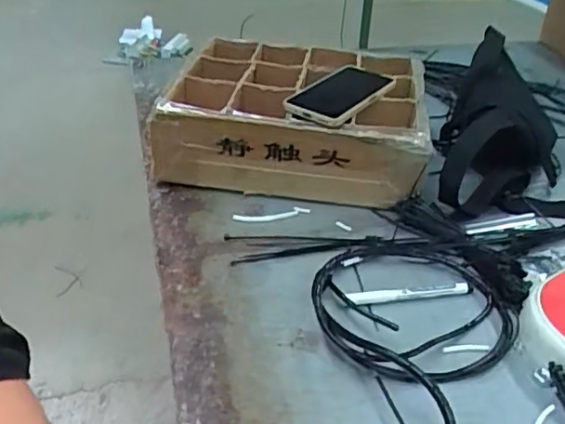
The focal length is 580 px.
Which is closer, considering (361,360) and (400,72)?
(361,360)

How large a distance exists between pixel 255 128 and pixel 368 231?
0.178 metres

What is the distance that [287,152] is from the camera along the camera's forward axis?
68.2 cm

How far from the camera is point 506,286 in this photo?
0.587 meters

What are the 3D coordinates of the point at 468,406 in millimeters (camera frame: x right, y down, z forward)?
(157, 164, 488)

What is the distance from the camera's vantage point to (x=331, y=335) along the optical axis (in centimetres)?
51.2

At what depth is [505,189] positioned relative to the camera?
762 mm

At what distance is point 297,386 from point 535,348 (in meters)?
0.222

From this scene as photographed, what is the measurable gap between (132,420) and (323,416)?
0.777 meters

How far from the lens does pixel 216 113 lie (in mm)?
670

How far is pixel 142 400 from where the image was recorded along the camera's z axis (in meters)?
1.157

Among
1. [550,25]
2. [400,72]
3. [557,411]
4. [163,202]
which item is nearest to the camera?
[557,411]

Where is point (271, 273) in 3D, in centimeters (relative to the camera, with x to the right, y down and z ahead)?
(-1.1, 6.4, 60.3)

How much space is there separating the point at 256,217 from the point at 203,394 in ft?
0.831

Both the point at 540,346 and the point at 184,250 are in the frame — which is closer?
the point at 540,346

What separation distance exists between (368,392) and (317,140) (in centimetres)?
29.6

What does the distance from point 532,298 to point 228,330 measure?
29.9 centimetres

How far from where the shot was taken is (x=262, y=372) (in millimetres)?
498

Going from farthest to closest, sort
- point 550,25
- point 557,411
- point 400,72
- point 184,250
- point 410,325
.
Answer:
point 550,25
point 400,72
point 184,250
point 410,325
point 557,411

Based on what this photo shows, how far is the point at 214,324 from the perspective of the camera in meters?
0.539

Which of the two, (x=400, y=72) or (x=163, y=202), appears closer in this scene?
(x=163, y=202)

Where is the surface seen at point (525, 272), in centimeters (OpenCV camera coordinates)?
(25.4, 6.4, 60.6)

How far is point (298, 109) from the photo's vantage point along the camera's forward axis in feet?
2.192
